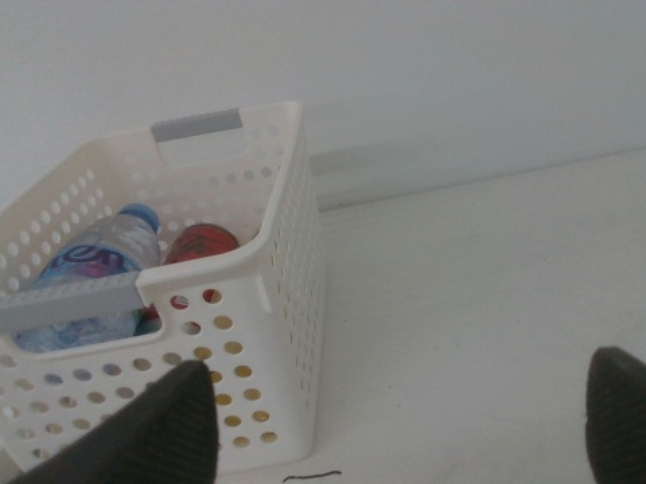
Prompt: Is the white perforated plastic dustbin near x=281, y=288 beyond where the jaws end up after a 400 mm advance along their pointing direction? (Y/N)
Response: N

Prompt: Give the horizontal offset in the image from the fingertips to the white perforated plastic dustbin near x=281, y=288. In mm, please. No need to be exact. Count right as positive.
Response: -55

